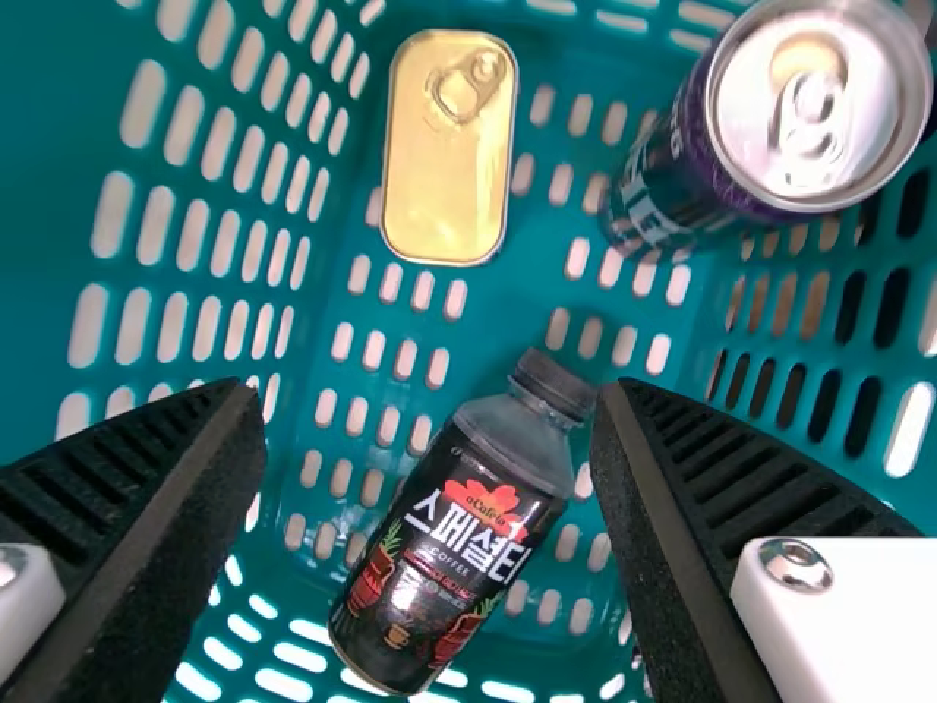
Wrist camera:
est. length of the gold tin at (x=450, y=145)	0.101 m.
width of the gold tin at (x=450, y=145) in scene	0.056 m.
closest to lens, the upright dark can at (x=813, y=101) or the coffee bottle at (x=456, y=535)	The upright dark can.
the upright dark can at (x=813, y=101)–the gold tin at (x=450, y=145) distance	0.144 m.
